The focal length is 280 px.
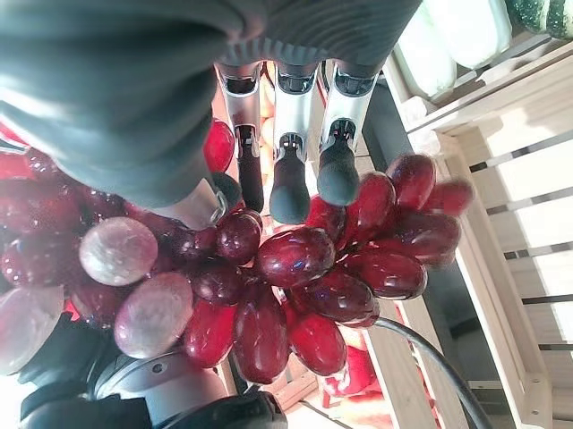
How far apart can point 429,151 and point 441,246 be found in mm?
327

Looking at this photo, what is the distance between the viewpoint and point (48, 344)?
135 millimetres

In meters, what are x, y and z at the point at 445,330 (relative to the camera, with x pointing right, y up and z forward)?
(0.243, -0.144, 0.404)

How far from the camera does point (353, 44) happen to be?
82mm

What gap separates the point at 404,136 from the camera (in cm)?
41.3

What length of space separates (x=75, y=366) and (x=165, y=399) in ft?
0.162

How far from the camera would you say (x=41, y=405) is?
0.133 metres

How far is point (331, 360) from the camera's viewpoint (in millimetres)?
115

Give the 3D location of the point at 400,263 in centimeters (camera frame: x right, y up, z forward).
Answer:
(4.8, -1.3, 10.8)

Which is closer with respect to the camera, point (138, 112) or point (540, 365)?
point (138, 112)

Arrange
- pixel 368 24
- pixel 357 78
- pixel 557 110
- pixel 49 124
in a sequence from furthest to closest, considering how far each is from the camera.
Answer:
1. pixel 557 110
2. pixel 357 78
3. pixel 368 24
4. pixel 49 124

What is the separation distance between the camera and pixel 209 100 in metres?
0.063

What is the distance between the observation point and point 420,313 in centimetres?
38.6

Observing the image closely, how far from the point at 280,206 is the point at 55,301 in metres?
0.095

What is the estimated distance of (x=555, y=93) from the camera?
0.377 m

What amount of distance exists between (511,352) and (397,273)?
1.514ft

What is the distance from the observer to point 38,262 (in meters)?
0.108

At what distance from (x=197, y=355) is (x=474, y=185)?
50.5 centimetres

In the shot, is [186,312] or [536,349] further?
[536,349]

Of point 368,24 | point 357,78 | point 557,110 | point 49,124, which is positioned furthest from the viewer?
point 557,110

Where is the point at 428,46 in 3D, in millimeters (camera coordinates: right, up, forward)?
(212, 250, 391)

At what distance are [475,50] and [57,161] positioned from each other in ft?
1.517
